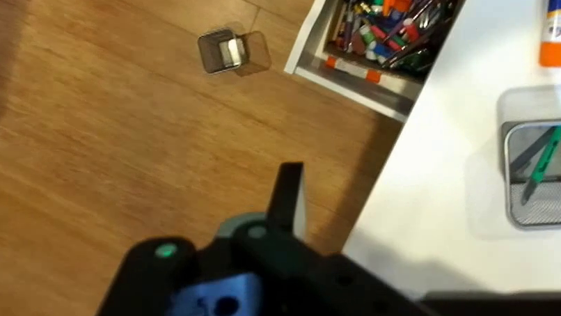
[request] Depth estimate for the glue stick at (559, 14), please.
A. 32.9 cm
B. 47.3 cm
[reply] B.
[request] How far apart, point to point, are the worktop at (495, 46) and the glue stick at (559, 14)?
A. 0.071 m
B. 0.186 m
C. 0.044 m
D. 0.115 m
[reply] A.
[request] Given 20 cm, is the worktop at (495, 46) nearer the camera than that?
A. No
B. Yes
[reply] A.
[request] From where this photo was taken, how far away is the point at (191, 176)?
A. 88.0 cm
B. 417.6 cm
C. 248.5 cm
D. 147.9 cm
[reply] D.
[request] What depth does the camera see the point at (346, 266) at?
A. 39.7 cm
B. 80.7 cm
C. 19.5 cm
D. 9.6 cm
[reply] D.
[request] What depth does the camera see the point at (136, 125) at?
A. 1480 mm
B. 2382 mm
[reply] A.
